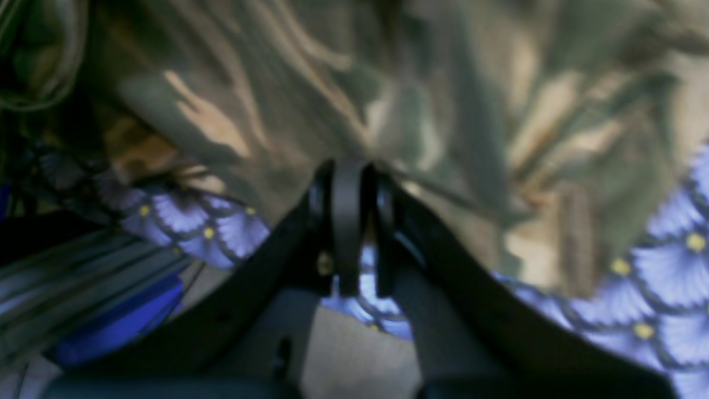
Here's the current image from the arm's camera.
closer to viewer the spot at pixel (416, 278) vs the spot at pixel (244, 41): spot at pixel (416, 278)
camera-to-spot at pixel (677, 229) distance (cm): 11.3
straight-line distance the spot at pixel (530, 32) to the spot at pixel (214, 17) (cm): 10.5
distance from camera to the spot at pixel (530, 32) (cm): 10.1
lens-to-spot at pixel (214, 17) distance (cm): 11.6
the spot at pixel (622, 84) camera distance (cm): 10.3
